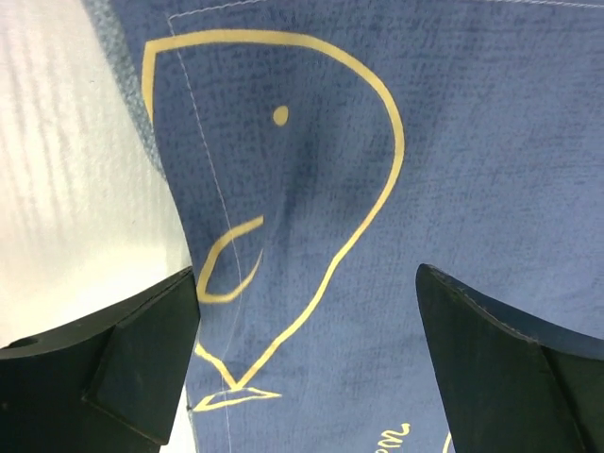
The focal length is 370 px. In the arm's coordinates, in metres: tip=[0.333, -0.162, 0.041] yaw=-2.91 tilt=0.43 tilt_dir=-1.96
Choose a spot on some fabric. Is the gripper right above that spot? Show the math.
Fabric: pixel (346, 143)
Spot straight below the gripper: (297, 246)
Gap right in the image ≈ 0.021 m
Gap up in the image ≈ 0.046 m
Image right, in the arm's axes = (cos(yaw), sin(yaw)) = (cos(-2.91), sin(-2.91)) = (-0.973, -0.230)
Image up, in the arm's axes = (-sin(yaw), cos(yaw)) = (0.230, -0.973)
Move = gap right × image right + gap up × image up = 0.021 × (-0.973, -0.230) + 0.046 × (0.230, -0.973) = (-0.010, -0.050) m
Target = tip + move = (0.333, -0.162) + (-0.010, -0.050) = (0.323, -0.212) m
Length of the move = √((-0.010)² + (-0.050)²) = 0.051 m
Lined up (within 0.02 m)? 0.051 ≥ 0.02, so no
